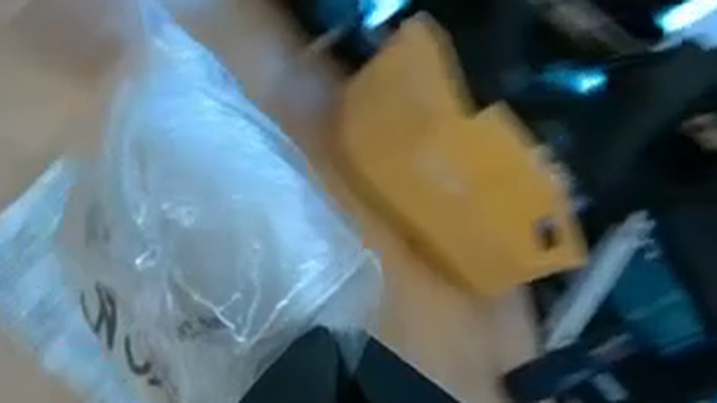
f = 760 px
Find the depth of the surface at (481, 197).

68 cm

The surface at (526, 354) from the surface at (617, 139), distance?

39 cm

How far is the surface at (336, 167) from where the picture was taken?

52 cm

